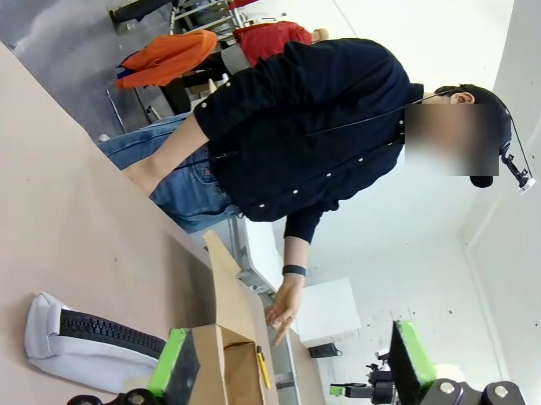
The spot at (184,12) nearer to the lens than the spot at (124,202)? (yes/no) no
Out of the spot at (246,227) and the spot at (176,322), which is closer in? spot at (176,322)
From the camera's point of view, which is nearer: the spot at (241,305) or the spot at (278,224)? spot at (241,305)
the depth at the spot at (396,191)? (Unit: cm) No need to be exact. 276
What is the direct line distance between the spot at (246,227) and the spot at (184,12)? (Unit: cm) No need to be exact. 283
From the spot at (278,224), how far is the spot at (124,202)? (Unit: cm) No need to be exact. 223
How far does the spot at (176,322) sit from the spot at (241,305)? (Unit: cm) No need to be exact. 18
